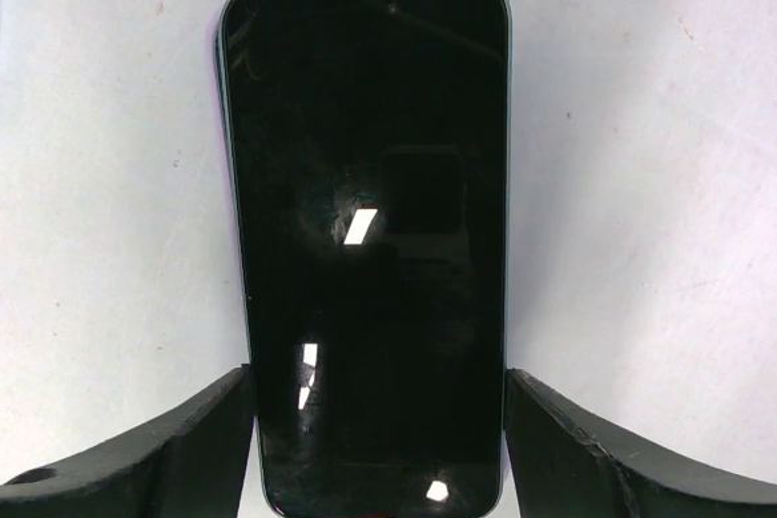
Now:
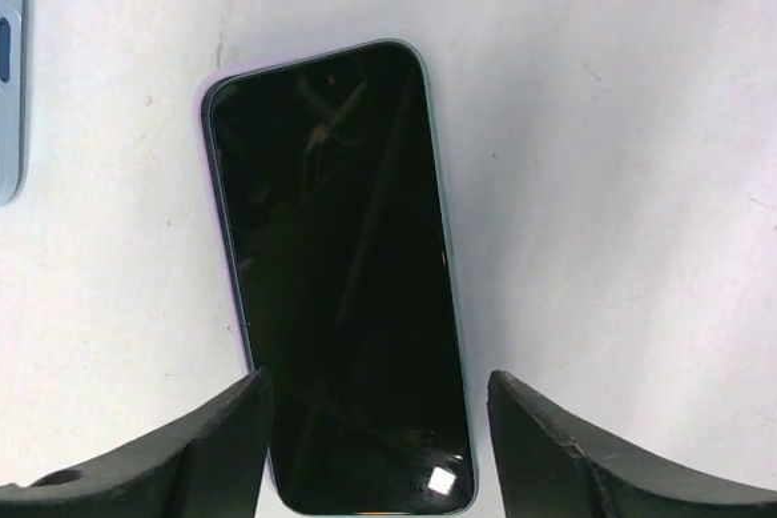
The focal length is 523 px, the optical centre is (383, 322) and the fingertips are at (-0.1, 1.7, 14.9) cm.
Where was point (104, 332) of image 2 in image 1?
[83, 293]
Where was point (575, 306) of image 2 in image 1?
[637, 292]
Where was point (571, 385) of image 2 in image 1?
[622, 377]
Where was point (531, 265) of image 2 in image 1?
[595, 244]
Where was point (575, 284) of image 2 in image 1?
[639, 267]
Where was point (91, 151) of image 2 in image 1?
[78, 65]
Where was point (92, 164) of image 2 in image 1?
[79, 83]
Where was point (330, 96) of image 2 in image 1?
[389, 20]
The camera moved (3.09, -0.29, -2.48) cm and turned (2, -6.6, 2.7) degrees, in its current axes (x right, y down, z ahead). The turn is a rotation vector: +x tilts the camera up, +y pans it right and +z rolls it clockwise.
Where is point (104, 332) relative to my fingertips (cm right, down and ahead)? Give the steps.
Match in image 1: (83, 293)
Lens distortion: small
Without the rotation = (83, 293) rotated by (-2, 6.6, -2.7) degrees = (158, 324)
Disparity in x = 158 − 104 = 54 px
Pixels from centre = 158 − 383 = -225 px
Depth = (focal length × move right − pixels from centre × move ahead) ÷ disparity = (523 × 3.09 − (-225) × (-2.48)) ÷ 54 = (1616.07 − 558) ÷ 54 = 1058.07 ÷ 54 = 19.6 cm
Right of the camera = (x − centre x) × depth ÷ focal length = (104 − 383) × 19.6 ÷ 523 = -10.5 cm
Down from the camera = (y − centre y) × depth ÷ focal length = (332 − 322) × 19.6 ÷ 523 = 0.4 cm
Offset = (right, down, depth) − fingertips = (-10.5, 0.4, 19.6) − (-0.1, 1.7, 14.9) = (-10.4, -1.3, 4.7) cm
Would the fingertips close on that exact spot? no
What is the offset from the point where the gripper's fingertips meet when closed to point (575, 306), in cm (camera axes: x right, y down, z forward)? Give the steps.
Match in image 1: (637, 292)
Lens distortion: small
Without the rotation = (637, 292) rotated by (-2, 6.6, -2.7) degrees = (714, 295)
Disparity in x = 714 − 575 = 139 px
Pixels from centre = 714 − 383 = 331 px
Depth = (focal length × move right − pixels from centre × move ahead) ÷ disparity = (523 × 3.09 − 331 × (-2.48)) ÷ 139 = (1616.07 − (-820.88)) ÷ 139 = 2436.95 ÷ 139 = 17.5 cm
Right of the camera = (x − centre x) × depth ÷ focal length = (575 − 383) × 17.5 ÷ 523 = 6.4 cm
Down from the camera = (y − centre y) × depth ÷ focal length = (306 − 322) × 17.5 ÷ 523 = -0.5 cm
Offset = (right, down, depth) − fingertips = (6.4, -0.5, 17.5) − (-0.1, 1.7, 14.9) = (6.5, -2.2, 2.6) cm
Would the fingertips close on that exact spot? no
